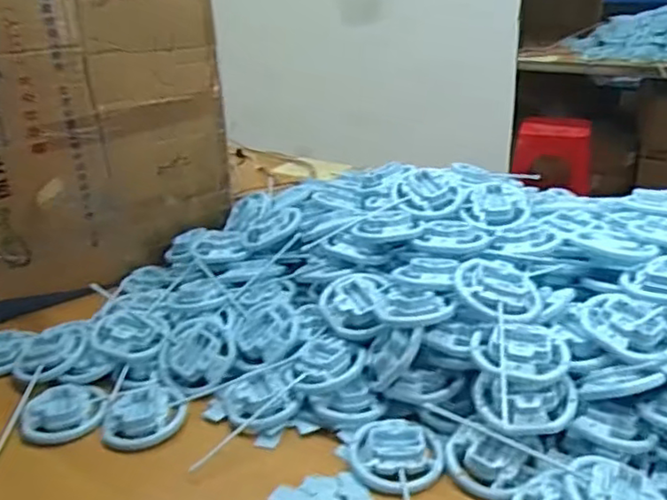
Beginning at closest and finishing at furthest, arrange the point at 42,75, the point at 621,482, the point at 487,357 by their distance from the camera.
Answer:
1. the point at 621,482
2. the point at 487,357
3. the point at 42,75

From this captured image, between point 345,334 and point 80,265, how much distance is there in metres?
0.531

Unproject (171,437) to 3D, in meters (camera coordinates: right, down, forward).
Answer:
(-0.196, 0.227, 0.772)

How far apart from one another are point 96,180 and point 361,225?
459 millimetres

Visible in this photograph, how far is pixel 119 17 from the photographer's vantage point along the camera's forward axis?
1028 millimetres

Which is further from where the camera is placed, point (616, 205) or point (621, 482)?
point (616, 205)

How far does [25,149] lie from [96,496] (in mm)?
547

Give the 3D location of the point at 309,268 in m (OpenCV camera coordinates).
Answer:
(-0.035, 0.028, 0.939)

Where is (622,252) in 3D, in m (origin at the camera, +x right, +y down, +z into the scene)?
(0.374, 0.004, 0.818)

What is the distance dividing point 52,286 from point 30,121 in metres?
0.279

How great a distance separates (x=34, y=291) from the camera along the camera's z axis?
41.85 inches

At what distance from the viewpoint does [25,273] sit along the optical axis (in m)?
1.047

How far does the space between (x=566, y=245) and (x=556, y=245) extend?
1.3cm

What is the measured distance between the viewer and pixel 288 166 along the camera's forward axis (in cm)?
179.6

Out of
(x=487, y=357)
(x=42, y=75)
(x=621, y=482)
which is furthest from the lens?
(x=42, y=75)

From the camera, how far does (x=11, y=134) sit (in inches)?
38.58

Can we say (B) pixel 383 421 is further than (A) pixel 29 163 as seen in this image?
No

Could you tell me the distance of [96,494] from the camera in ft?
2.285

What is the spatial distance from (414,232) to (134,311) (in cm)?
42.9

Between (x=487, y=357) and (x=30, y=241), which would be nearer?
(x=487, y=357)

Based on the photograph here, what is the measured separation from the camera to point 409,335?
75.6 centimetres

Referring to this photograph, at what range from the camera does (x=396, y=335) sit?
2.493 ft

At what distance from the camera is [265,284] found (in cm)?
95.7
